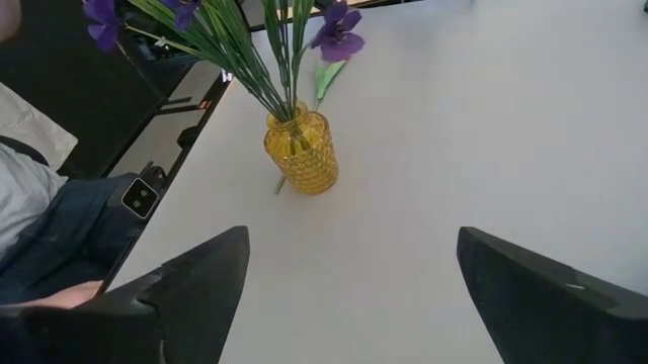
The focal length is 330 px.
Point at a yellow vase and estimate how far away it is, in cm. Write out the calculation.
Pixel: (298, 142)
Edges: (275, 163), (330, 137)
Size in the image = √((330 − 275)² + (163 − 137)²) = 61 px
Real size ≈ 6.5 cm
Depth = focal length × real size ÷ size in the image = 330 × 6.5 ÷ 61 = 35.2 cm
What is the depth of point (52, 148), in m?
1.796
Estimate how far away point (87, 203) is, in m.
0.501
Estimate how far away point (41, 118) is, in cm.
175.3
